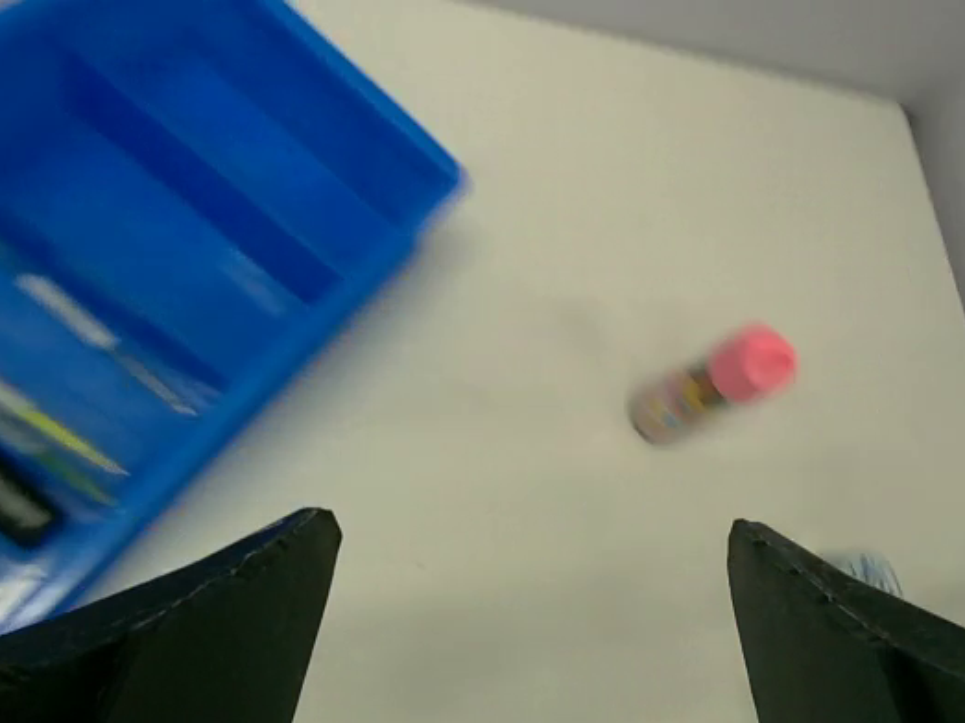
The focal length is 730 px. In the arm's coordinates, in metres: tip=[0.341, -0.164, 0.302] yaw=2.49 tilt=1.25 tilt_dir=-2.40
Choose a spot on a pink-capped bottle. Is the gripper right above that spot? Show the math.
Pink-capped bottle: pixel (748, 367)
Going straight down, the gripper lands at: (302, 627)
Error right in the picture ≈ 0.209 m
Error up in the picture ≈ 0.145 m
Picture right, in the arm's axes = (cos(yaw), sin(yaw)) = (cos(2.49), sin(2.49)) = (-0.795, 0.606)
Picture up, in the arm's axes = (-sin(yaw), cos(yaw)) = (-0.606, -0.795)
Move = error right × picture right + error up × picture up = 0.209 × (-0.795, 0.606) + 0.145 × (-0.606, -0.795) = (-0.254, 0.011) m
Goal = tip + move = (0.341, -0.164) + (-0.254, 0.011) = (0.087, -0.153) m
Length of the move = √((-0.254)² + 0.011²) = 0.254 m
Lined up (within 0.02 m)? 0.254 ≥ 0.02, so no
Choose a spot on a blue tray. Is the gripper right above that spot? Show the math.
Blue tray: pixel (190, 176)
Going straight down, the gripper lands at: (302, 627)
Error right in the picture ≈ -0.092 m
Error up in the picture ≈ 0.229 m
Picture right, in the arm's axes = (cos(yaw), sin(yaw)) = (cos(2.49), sin(2.49)) = (-0.795, 0.606)
Picture up, in the arm's axes = (-sin(yaw), cos(yaw)) = (-0.606, -0.795)
Move = error right × picture right + error up × picture up = -0.092 × (-0.795, 0.606) + 0.229 × (-0.606, -0.795) = (-0.066, -0.238) m
Goal = tip + move = (0.341, -0.164) + (-0.066, -0.238) = (0.275, -0.402) m
Length of the move = √((-0.066)² + (-0.238)²) = 0.247 m
Lined up (within 0.02 m)? 0.247 ≥ 0.02, so no
